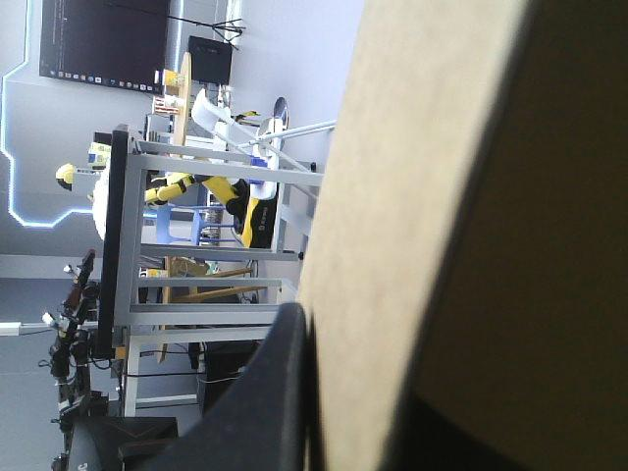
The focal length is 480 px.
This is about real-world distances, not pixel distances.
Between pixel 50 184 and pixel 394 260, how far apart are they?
21.233 ft

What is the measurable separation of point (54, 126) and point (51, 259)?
5.216 ft

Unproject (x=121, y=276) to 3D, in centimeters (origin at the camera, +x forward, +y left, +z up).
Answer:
(198.7, 76.9, -26.4)

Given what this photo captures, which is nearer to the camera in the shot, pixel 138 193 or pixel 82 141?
pixel 138 193

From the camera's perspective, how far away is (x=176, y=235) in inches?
250.25

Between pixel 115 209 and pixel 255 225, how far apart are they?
262.6 cm

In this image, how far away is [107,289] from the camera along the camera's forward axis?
1.950m

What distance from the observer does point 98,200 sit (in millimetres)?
2795

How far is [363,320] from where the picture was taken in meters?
0.072

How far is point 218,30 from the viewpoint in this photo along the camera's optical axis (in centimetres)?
592.3

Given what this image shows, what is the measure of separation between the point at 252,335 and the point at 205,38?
14.597 ft

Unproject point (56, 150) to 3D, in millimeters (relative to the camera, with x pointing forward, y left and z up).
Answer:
(5709, 2957, 713)

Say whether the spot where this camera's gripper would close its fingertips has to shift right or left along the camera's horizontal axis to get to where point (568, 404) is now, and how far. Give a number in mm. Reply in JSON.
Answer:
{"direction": "right", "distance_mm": 29}

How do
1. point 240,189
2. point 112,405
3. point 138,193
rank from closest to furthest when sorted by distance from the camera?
point 138,193
point 112,405
point 240,189

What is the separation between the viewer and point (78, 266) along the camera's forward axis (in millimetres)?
3063

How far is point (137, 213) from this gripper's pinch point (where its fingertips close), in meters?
1.999

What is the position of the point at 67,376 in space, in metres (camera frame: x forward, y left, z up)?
(2.215, 1.097, -0.745)

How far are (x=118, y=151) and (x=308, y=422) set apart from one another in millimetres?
1994

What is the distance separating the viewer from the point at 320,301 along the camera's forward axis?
0.343ft

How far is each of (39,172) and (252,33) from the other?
116.93 inches

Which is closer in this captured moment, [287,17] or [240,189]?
[287,17]

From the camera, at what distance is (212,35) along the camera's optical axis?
5918 millimetres

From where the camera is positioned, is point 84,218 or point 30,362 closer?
point 30,362

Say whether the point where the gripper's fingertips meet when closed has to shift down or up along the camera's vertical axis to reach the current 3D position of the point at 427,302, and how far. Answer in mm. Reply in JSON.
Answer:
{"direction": "up", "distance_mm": 21}

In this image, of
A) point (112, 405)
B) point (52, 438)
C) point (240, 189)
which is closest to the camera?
point (112, 405)

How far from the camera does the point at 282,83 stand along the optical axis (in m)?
4.123

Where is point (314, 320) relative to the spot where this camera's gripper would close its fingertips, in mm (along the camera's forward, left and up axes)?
(-17, 1, 8)
